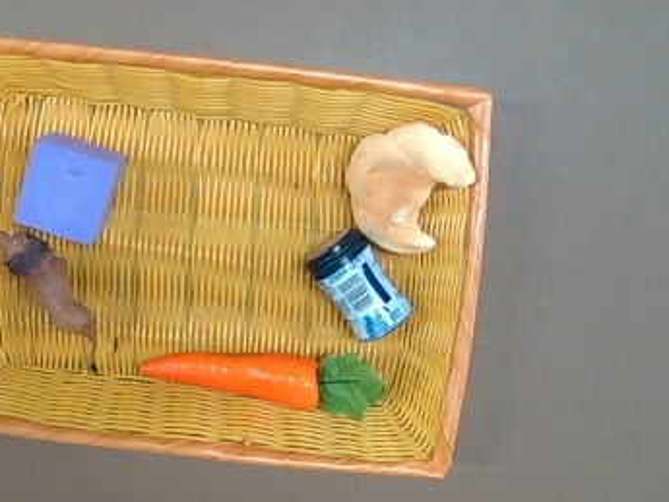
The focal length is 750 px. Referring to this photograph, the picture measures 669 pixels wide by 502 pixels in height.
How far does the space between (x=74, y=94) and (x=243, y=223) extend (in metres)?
0.158

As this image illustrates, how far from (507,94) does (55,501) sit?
48.1cm

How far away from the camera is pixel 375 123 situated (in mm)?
563

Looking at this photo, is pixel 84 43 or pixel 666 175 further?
pixel 666 175

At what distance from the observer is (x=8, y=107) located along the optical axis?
543 mm

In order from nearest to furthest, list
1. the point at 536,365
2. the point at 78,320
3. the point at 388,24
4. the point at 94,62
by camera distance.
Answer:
the point at 94,62
the point at 78,320
the point at 388,24
the point at 536,365

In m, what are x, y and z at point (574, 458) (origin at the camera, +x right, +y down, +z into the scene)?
(0.193, 0.169, 0.623)

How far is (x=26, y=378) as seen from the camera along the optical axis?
562 mm

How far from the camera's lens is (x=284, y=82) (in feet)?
1.702

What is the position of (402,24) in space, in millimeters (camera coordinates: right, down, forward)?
(48, -168, 575)

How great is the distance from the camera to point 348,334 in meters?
0.588

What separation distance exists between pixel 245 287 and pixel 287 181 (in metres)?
0.089

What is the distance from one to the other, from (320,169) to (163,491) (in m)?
0.288

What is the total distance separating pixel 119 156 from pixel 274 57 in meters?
0.137

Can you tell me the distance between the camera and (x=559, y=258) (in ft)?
1.984

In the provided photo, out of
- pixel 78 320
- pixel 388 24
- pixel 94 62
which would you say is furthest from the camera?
pixel 388 24

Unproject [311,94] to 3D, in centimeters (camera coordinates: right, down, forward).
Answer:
(-1.8, -10.9, 53.0)

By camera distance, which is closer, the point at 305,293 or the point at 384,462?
the point at 384,462

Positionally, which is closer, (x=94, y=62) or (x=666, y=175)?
(x=94, y=62)

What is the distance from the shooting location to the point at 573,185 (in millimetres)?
600

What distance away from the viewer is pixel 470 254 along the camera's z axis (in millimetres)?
546

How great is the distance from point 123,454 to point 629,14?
514mm

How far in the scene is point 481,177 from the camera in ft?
1.759
